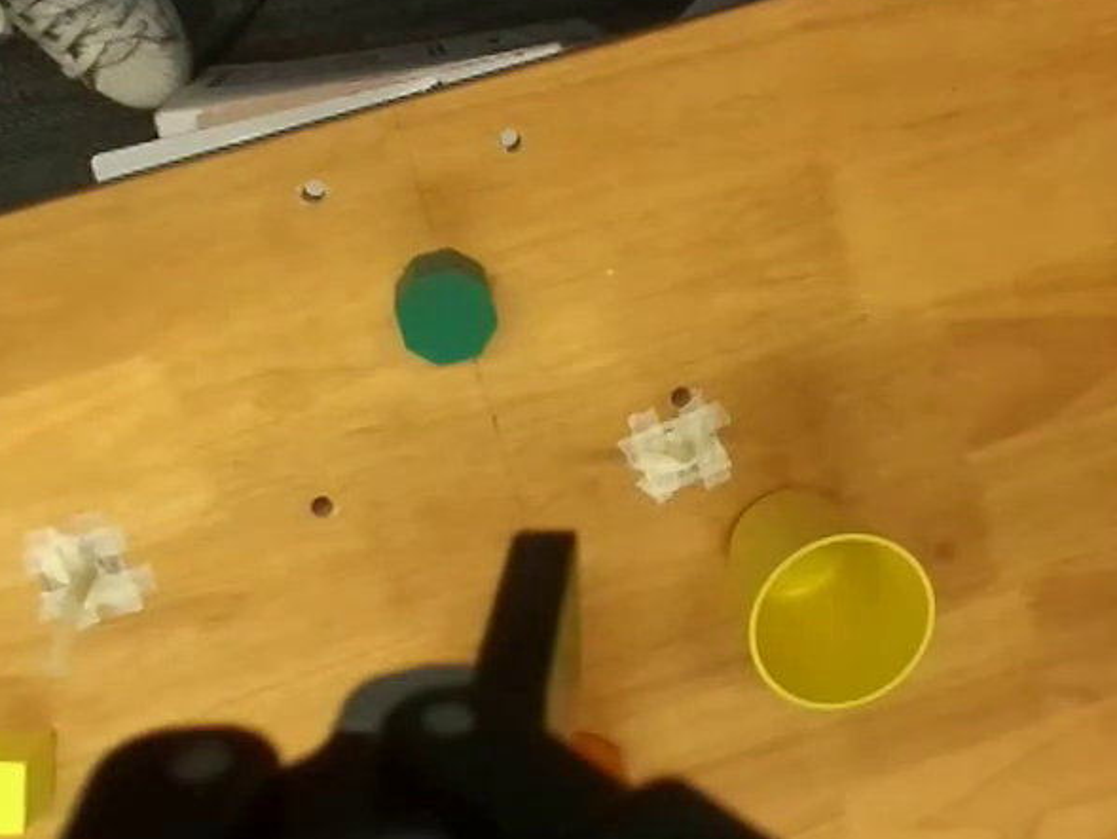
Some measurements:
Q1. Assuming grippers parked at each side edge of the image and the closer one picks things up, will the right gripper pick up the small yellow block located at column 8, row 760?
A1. no

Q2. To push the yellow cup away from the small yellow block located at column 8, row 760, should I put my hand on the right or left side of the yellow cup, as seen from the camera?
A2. left

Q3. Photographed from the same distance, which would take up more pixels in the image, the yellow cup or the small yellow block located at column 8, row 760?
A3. the yellow cup

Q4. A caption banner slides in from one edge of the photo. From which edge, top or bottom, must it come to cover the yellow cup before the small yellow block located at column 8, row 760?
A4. top

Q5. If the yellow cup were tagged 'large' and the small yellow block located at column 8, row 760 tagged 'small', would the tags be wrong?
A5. no

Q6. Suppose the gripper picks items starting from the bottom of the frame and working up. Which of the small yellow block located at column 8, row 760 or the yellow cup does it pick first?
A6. the small yellow block

